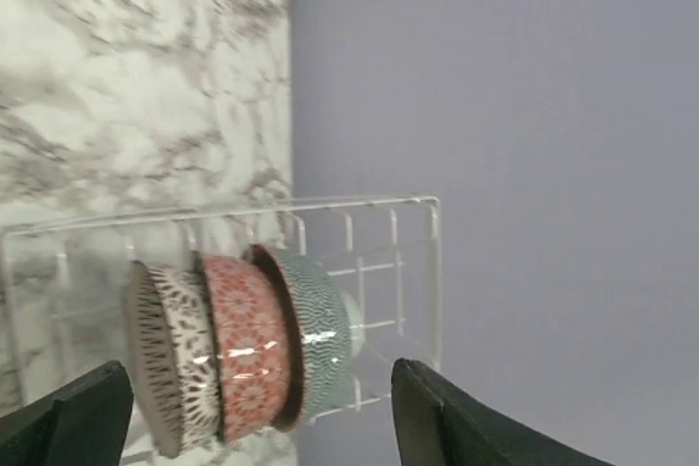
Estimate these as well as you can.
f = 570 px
The orange-red patterned bowl: how long? Measure in m.
0.09 m
